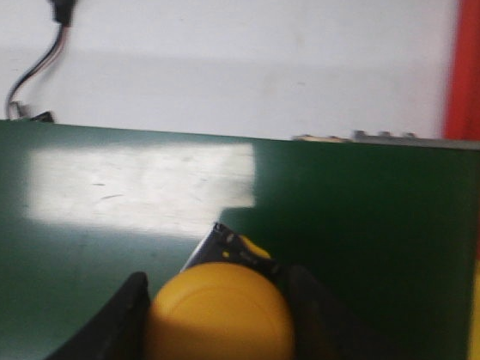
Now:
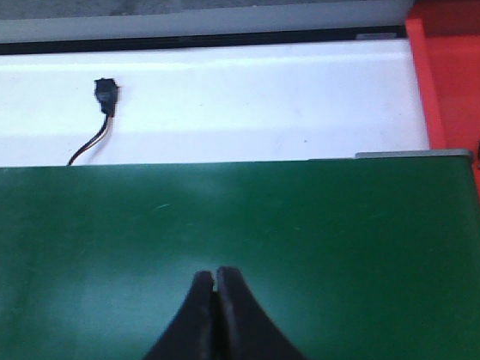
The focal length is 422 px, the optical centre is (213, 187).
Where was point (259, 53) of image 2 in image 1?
out of view
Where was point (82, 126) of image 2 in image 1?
[29, 37]
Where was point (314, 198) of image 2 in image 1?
[298, 191]
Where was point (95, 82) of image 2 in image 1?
out of view
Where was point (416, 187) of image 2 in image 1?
[420, 189]
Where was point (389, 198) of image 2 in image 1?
[386, 200]
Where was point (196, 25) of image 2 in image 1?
out of view
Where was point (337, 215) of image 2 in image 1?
[321, 214]
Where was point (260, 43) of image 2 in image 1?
out of view
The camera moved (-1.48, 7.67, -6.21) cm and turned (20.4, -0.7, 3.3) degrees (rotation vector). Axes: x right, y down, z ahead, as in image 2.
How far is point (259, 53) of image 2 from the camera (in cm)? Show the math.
Match in image 1: out of view, so can't triangulate
Estimated depth ≈ 43.8 cm
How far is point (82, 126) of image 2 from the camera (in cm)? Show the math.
Match in image 1: (29, 37)
Lens distortion: small
Without the rotation = (29, 37) rotated by (-20.4, 0.7, -3.3) degrees = (41, 203)
Shift in y = 203 - 126 = 77 px
Pixels from centre = 203 - 187 = 16 px
Depth = (focal length · move down - pixels from centre · move ahead) / shift = (422 · 7.67 - 16 · (-6.21)) / 77 = (3236.74 - (-99.36)) / 77 = 3336.1 / 77 = 43.3 cm
